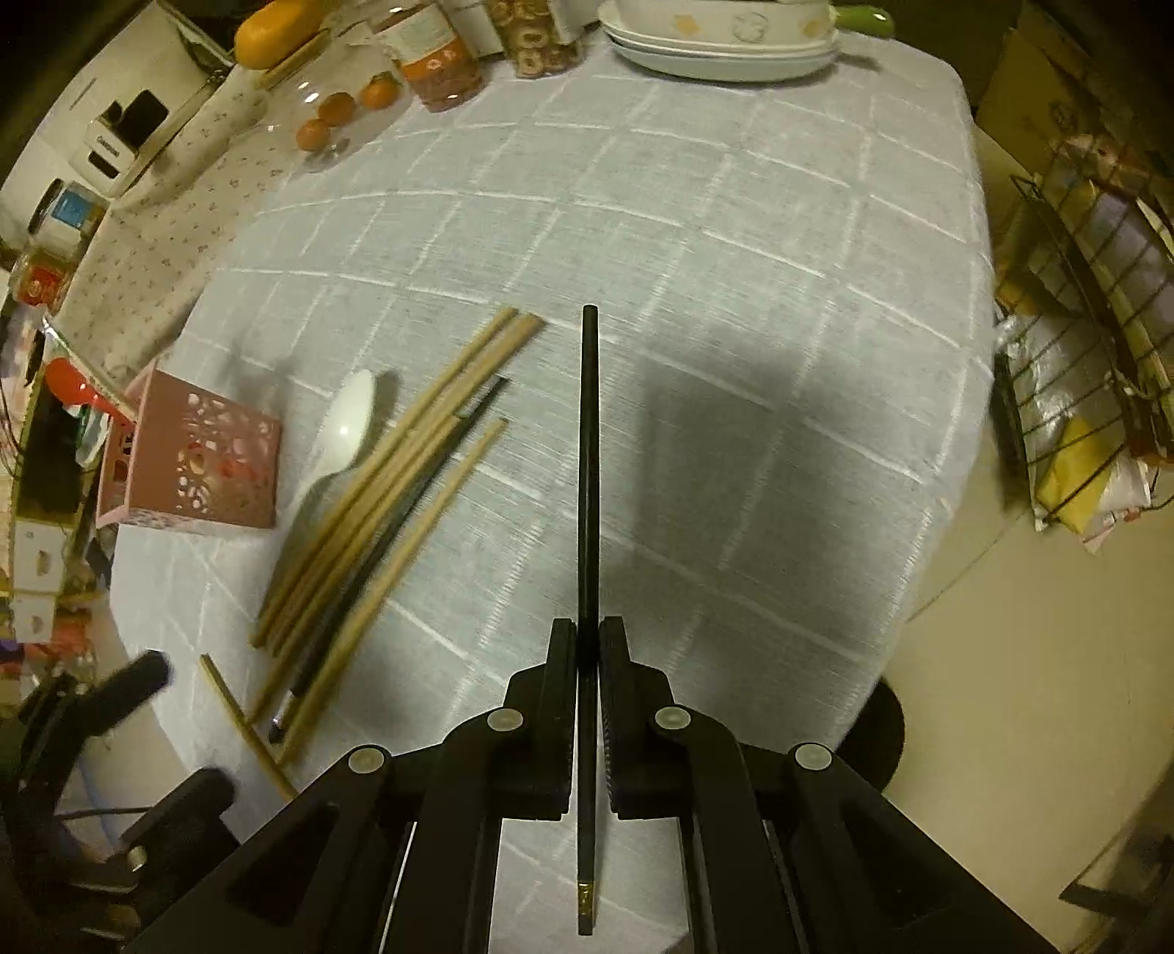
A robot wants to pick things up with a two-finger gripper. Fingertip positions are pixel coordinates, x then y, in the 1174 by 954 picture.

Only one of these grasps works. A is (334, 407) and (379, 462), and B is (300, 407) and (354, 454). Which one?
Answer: A

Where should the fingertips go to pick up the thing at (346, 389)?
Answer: [[328, 406], [388, 463]]

